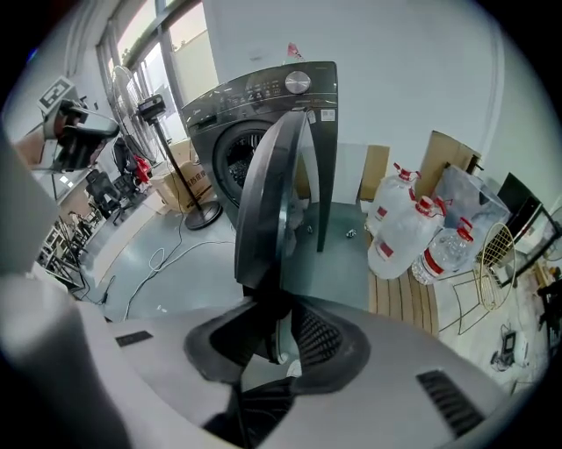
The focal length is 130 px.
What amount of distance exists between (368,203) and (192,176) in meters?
1.81

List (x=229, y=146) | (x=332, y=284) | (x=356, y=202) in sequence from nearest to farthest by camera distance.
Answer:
1. (x=229, y=146)
2. (x=332, y=284)
3. (x=356, y=202)

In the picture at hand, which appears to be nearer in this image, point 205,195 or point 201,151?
point 201,151

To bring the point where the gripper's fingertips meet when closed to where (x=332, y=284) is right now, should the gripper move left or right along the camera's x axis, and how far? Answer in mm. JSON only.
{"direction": "right", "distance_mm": 277}

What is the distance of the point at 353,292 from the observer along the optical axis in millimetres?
601

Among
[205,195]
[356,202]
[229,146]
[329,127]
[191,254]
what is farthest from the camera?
[205,195]

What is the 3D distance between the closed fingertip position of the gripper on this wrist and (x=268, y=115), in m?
0.44

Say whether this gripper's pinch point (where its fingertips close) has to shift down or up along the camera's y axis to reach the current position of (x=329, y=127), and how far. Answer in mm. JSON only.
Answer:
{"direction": "up", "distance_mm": 336}

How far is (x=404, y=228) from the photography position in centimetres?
46.2

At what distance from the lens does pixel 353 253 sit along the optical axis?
2.456 ft

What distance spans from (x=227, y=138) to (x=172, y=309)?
103.1 cm

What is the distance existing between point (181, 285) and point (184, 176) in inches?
43.11

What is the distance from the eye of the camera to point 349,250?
0.77 meters

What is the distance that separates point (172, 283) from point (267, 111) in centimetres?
115.8

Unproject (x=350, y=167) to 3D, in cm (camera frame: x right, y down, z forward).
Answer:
(49.1, -42.1, 82.8)

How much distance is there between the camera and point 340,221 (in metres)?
0.93

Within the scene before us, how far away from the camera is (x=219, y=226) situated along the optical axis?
110.0cm

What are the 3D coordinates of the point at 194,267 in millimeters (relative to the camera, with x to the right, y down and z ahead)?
(-637, 292, 850)

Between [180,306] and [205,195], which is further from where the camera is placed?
[205,195]

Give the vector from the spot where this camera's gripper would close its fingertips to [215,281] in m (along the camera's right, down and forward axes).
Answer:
(-0.414, 0.297, 0.657)

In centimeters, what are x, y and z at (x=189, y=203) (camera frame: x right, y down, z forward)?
(-104.3, -27.7, 131.4)

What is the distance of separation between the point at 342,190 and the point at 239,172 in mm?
781

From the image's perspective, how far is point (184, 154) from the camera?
1178 millimetres

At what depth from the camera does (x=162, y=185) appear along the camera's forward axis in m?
1.09

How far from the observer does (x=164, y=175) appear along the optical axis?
1.02m

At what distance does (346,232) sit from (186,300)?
1153 millimetres
